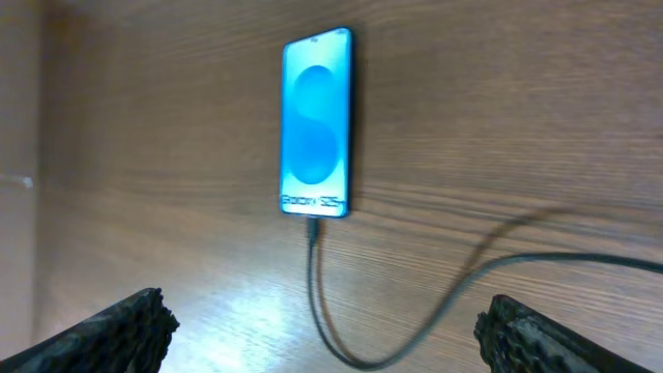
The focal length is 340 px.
Tell me: pixel (199, 153) or pixel (505, 323), which is nearer the camera? Answer: pixel (505, 323)
Depth-wise, pixel (289, 134) or pixel (38, 205): which comes first? Answer: pixel (289, 134)
What's the distance to pixel (133, 228) from the camera position? Give it in cm. Just the number. Answer: 48.7
Please verify whether the lens is less than 40 centimeters from pixel (319, 48). Answer: yep
Any idea how far pixel (46, 31) is from pixel (319, 48)? Give it in cm. Just the number. Answer: 75.6
How far is pixel (289, 134) to pixel (38, 205)? Give it in cm. Just the number. Answer: 72.5
camera to pixel (46, 31) distance pls
Give it in cm. Just the number. Answer: 71.0
